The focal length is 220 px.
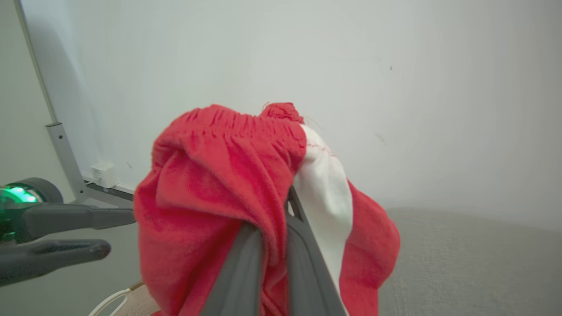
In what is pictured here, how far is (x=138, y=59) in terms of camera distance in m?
0.647

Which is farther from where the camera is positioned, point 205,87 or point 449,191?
point 205,87

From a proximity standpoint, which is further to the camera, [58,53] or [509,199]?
[58,53]

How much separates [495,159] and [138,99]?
102.2 centimetres

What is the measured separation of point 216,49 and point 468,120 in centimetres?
62.7

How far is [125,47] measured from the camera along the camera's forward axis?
0.646m

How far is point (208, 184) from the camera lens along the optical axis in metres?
0.080

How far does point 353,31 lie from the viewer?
0.454 metres

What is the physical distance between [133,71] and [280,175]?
2.693 feet

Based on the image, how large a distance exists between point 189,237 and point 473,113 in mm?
602

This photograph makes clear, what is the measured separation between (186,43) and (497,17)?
27.57 inches

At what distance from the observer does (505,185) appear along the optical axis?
0.477 metres

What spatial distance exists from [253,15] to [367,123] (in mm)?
375

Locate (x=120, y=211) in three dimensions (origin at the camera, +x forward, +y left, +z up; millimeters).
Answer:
(152, 113, -27)

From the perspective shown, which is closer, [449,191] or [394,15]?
[394,15]

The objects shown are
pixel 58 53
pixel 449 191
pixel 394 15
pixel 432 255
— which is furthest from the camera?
pixel 58 53

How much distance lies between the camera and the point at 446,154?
49.5 centimetres

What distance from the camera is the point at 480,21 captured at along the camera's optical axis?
1.238ft

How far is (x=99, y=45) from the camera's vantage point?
0.671m

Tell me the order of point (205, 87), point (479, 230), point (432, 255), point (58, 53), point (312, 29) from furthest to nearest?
1. point (58, 53)
2. point (205, 87)
3. point (312, 29)
4. point (479, 230)
5. point (432, 255)

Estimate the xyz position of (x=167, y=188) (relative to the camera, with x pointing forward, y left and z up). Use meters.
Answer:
(0.082, 0.043, -0.006)

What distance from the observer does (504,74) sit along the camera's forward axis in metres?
0.397

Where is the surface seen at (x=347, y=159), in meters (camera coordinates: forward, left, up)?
(0.579, -0.186, 0.038)
